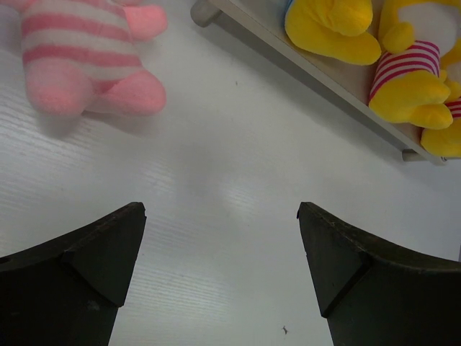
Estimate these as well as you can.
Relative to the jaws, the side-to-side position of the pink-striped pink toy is 9 cm to the left.
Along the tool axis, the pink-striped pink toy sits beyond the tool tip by 10 cm.
